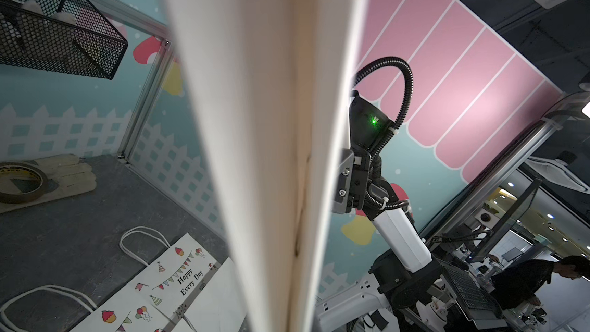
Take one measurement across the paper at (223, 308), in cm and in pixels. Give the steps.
True size: about 13.8 cm
Edge pixels: (201, 291), (242, 324)
Size in the image = sqrt((242 - 201)^2 + (324 - 291)^2) = 53 px
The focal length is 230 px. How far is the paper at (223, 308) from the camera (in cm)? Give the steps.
Depth = focal length * true size / size in the image = 230 * 13.8 / 53 = 59.9 cm
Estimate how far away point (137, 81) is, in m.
0.73
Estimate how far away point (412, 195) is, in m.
0.72
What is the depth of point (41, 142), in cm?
58.6
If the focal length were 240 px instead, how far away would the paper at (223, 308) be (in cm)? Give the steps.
Depth = focal length * true size / size in the image = 240 * 13.8 / 53 = 62.5 cm
